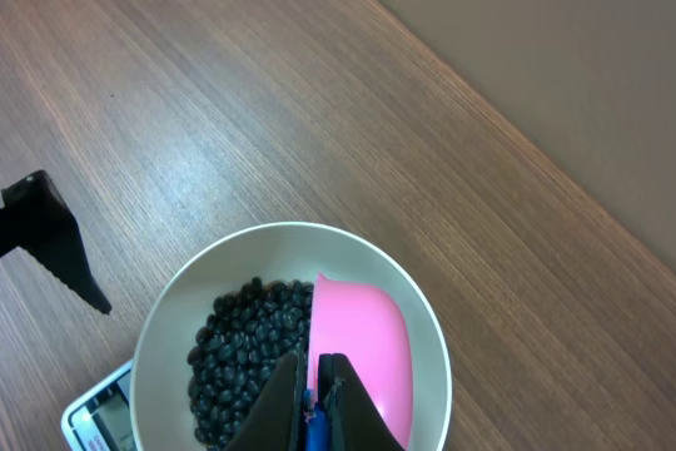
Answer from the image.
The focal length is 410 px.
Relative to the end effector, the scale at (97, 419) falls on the left.
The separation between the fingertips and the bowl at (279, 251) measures 6.8 inches.
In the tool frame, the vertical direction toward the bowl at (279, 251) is down.
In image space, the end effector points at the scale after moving down.
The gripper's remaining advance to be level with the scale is 4.7 inches.
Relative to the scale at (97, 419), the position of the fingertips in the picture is higher.
